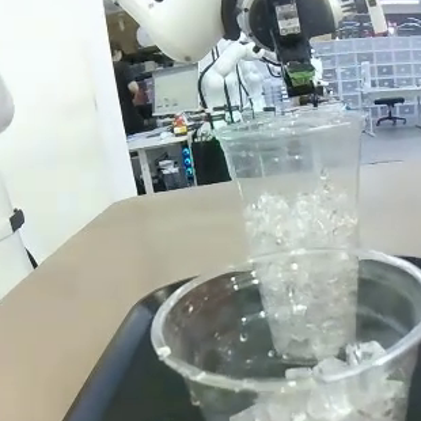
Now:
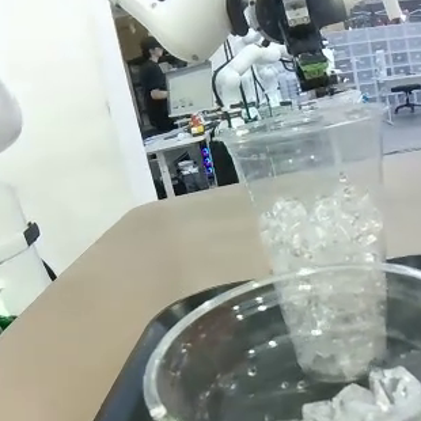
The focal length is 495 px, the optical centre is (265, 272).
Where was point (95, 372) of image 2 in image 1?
[80, 350]
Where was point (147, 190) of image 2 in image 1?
[128, 186]
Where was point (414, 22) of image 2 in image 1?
[402, 35]
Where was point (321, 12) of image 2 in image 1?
[311, 23]
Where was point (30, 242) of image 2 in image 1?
[15, 228]
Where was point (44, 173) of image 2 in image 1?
[27, 163]
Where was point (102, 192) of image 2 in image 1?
[83, 185]
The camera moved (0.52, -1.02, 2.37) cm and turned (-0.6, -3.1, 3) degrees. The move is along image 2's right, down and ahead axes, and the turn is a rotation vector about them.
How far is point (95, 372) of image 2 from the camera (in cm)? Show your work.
Match in image 1: (80, 350)
Lens distortion: too large to triangulate
Depth: about 34.5 cm
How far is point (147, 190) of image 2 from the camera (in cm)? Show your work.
Match in image 1: (128, 186)
Lens distortion: too large to triangulate
Depth: about 190.4 cm
